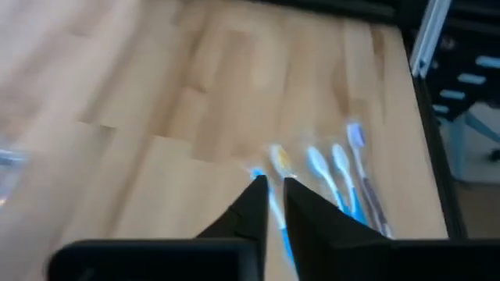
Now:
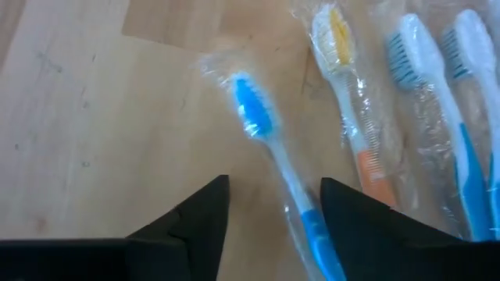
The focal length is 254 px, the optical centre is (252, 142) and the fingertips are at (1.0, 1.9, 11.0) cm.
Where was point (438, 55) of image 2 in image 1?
[326, 164]
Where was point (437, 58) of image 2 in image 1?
[325, 165]
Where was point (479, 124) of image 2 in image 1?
[345, 191]
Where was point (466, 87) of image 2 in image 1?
[339, 177]
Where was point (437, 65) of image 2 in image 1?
[325, 168]
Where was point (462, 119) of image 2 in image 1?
[338, 189]
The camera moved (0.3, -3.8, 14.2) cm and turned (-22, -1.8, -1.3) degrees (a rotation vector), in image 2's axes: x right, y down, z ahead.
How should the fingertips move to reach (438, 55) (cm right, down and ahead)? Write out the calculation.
Same point in image 1: (326, 164)
Lens distortion: small
With the camera's turn undone = (326, 164) rotated by (22, 1.8, 1.3) degrees = (339, 66)
Shift in x = 339 - 438 = -99 px
Pixels from centre = 339 - 252 = 87 px
Depth = (focal length * move right - pixels from centre * move ahead) / shift = (254 * 0.3 - 87 * 14.2) / (-99) = (76.2 - 1235.4) / (-99) = -1159.2 / (-99) = 11.7 cm
Right of the camera ~ 8.7 cm
Down from the camera ~ -4.1 cm
Offset = (right, down, depth) - fingertips = (8.7, -4.1, 11.7) - (1.0, 1.9, 11.0) = (7.7, -6.0, 0.7) cm
Between the fingers? no
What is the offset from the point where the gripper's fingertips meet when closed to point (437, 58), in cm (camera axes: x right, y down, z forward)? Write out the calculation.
Same point in image 1: (325, 165)
Lens distortion: small
With the camera's turn undone = (325, 165) rotated by (22, 1.8, 1.3) degrees = (337, 67)
Shift in x = 337 - 437 = -100 px
Pixels from centre = 337 - 252 = 85 px
Depth = (focal length * move right - pixels from centre * move ahead) / shift = (254 * 0.3 - 85 * 14.2) / (-100) = (76.2 - 1207) / (-100) = -1130.8 / (-100) = 11.3 cm
Right of the camera = (x - centre x) * depth / focal length = (437 - 252) * 11.3 / 254 = 8.2 cm
Down from the camera = (y - centre y) * depth / focal length = (58 - 142) * 11.3 / 254 = -3.7 cm
Offset = (right, down, depth) - fingertips = (8.2, -3.7, 11.3) - (1.0, 1.9, 11.0) = (7.2, -5.6, 0.3) cm
Between the fingers? no
